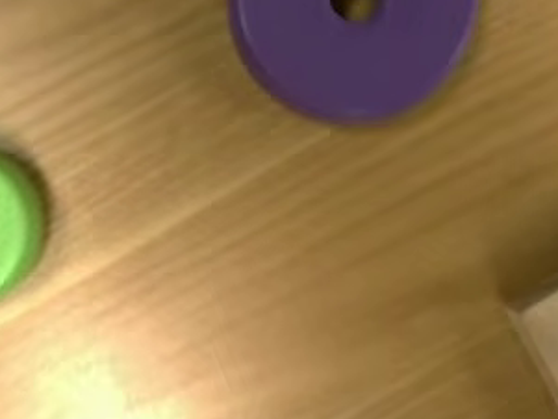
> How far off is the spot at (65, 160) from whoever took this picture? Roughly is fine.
Approximately 24 centimetres
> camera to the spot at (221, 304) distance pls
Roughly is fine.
Approximately 24 centimetres
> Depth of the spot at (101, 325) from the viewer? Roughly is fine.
Approximately 24 centimetres
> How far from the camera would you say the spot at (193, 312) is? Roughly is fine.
Approximately 24 centimetres
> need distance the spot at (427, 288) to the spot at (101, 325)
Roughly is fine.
Approximately 11 centimetres
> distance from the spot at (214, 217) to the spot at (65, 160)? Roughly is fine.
Approximately 5 centimetres
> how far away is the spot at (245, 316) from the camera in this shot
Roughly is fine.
Approximately 25 centimetres
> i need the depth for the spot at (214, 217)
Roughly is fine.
Approximately 24 centimetres
